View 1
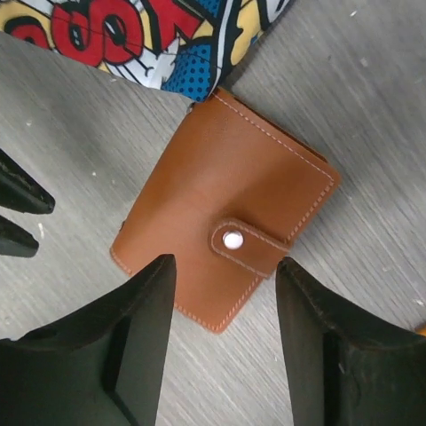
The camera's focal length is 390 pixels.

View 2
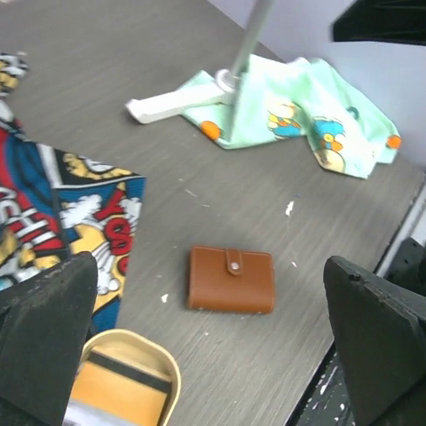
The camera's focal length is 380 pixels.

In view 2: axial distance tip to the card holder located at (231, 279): 15.1 cm.
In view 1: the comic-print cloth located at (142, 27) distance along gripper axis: 10.1 cm.
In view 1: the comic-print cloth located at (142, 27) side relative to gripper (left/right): Left.
